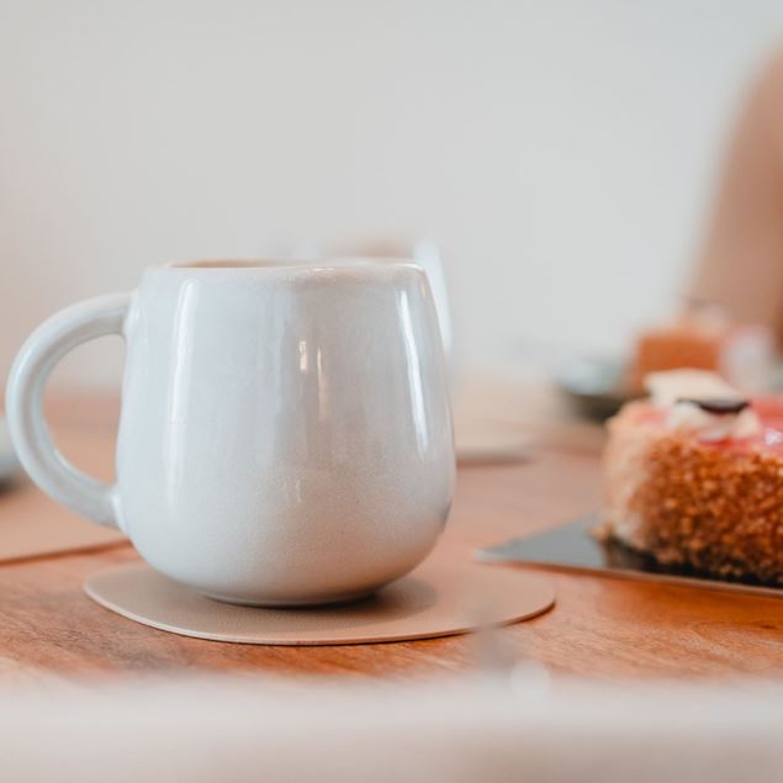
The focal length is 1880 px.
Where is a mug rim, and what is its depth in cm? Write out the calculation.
Pixel: (291, 265)
Edge pixels: (148, 268), (419, 265)
Size in the image = sqrt((419 - 148)^2 + (268 - 265)^2) = 271 px
True size ≈ 6.8 cm
Distance = focal length * true size / size in the image = 1880 * 6.8 / 271 = 47.2 cm
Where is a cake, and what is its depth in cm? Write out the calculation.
Pixel: (702, 349)
Edge pixels: (631, 352), (772, 347)
Size in the image = sqrt((772 - 631)^2 + (352 - 347)^2) = 141 px
True size ≈ 7.4 cm
Distance = focal length * true size / size in the image = 1880 * 7.4 / 141 = 98.7 cm
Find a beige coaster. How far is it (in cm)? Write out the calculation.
Pixel: (339, 624)
Edge pixels: (88, 594), (554, 602)
Size in the image = sqrt((554 - 88)^2 + (602 - 594)^2) = 466 px
True size ≈ 11.8 cm
Distance = focal length * true size / size in the image = 1880 * 11.8 / 466 = 47.6 cm
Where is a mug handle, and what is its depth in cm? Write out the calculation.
Pixel: (32, 405)
Edge pixels: (59, 501), (67, 308)
Size in the image = sqrt((67 - 59)^2 + (501 - 308)^2) = 193 px
True size ≈ 5.0 cm
Distance = focal length * true size / size in the image = 1880 * 5.0 / 193 = 48.7 cm
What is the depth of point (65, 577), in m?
0.519
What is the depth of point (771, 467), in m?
0.521
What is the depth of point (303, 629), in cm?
45.7
